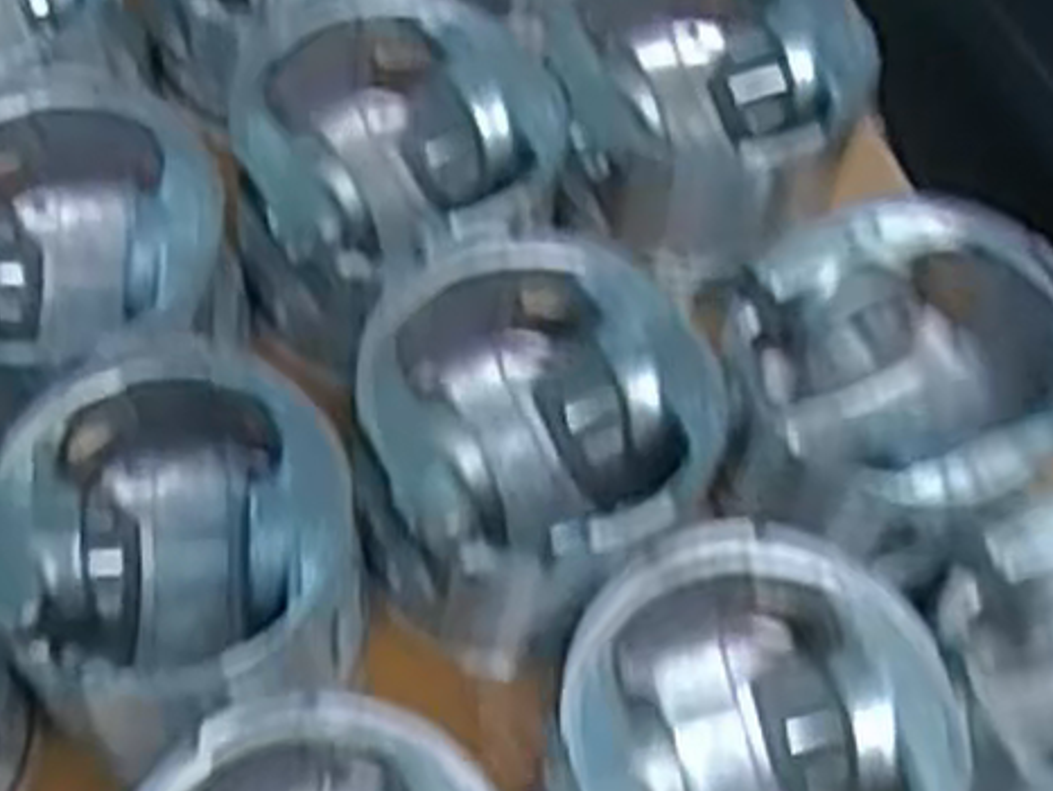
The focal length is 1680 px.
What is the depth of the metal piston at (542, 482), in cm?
53.1
